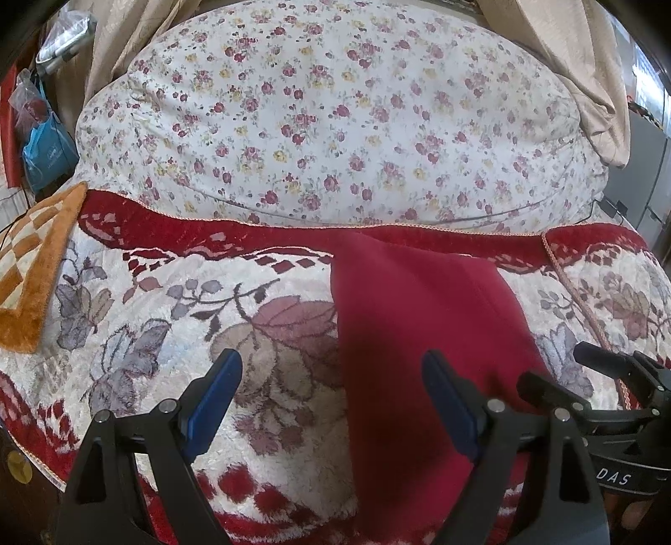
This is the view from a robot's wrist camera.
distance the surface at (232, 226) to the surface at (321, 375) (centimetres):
34.0
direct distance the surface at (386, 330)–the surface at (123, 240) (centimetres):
47.8
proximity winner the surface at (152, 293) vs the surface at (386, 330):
surface at (386, 330)
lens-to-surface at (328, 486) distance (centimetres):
15.3
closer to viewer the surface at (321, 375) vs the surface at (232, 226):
surface at (321, 375)
